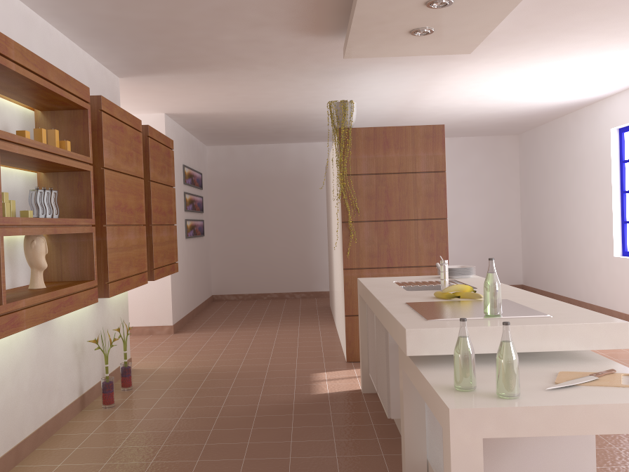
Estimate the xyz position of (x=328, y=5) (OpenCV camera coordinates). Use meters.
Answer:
(0.08, -1.38, 3.73)

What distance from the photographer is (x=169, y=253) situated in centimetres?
532

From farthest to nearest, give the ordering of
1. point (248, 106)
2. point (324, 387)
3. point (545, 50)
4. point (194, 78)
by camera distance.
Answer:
1. point (248, 106)
2. point (194, 78)
3. point (545, 50)
4. point (324, 387)

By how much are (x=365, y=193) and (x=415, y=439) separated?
286 cm

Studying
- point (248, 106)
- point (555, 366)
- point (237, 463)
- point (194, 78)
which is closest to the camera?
point (555, 366)

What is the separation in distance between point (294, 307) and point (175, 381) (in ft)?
13.5

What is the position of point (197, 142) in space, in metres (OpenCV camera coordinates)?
(-1.72, -1.37, 9.11)

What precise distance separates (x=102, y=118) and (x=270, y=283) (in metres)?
6.57

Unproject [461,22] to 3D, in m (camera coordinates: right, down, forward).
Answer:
(0.87, -1.26, 3.70)

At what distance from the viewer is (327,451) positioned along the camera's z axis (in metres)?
3.27

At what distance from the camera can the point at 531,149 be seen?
31.2ft

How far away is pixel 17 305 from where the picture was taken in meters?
2.49

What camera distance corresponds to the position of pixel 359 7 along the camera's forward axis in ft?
11.1

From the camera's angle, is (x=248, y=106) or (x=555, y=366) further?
(x=248, y=106)

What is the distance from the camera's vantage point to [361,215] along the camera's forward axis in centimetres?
531

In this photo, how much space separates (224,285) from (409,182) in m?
5.37

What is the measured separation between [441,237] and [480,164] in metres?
5.11

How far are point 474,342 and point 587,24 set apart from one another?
3.03 meters

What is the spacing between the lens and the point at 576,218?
8.01m

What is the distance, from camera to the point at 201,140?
367 inches

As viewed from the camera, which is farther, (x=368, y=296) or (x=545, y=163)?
(x=545, y=163)

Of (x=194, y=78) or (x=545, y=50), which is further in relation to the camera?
(x=194, y=78)

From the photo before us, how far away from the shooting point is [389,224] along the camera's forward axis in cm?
532
